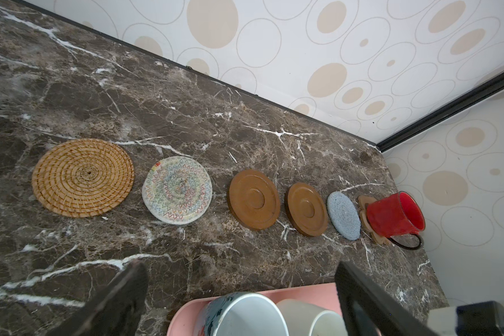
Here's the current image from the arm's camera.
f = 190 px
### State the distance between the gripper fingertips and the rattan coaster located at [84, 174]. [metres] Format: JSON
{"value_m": 0.265}

